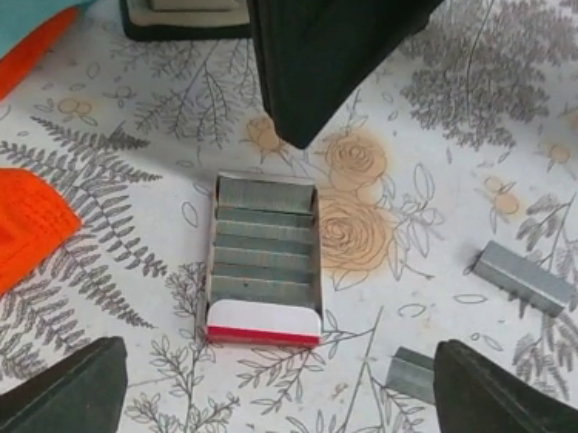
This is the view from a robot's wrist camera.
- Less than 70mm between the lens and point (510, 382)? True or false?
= False
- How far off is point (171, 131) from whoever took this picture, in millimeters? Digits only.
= 282
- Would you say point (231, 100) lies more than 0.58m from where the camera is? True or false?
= False
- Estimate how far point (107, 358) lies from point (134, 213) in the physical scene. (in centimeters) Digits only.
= 12.5
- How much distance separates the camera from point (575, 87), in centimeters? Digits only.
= 34.4
